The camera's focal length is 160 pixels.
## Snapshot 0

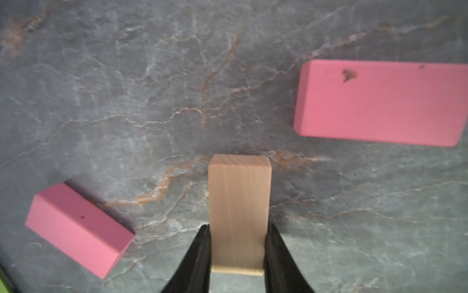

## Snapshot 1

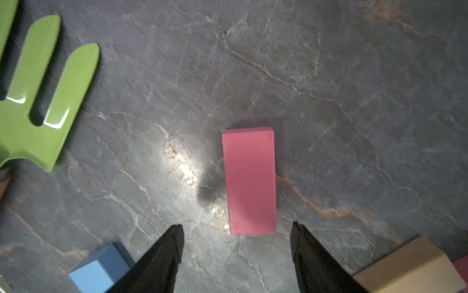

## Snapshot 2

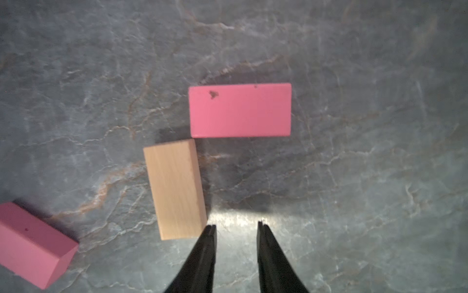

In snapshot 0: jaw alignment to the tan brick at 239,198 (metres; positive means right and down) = (0.002, -0.031)
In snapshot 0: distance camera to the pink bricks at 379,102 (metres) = 0.065
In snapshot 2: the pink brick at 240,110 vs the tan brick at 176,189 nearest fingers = tan brick
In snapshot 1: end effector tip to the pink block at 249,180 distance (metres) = 0.032
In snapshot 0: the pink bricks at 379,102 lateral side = right
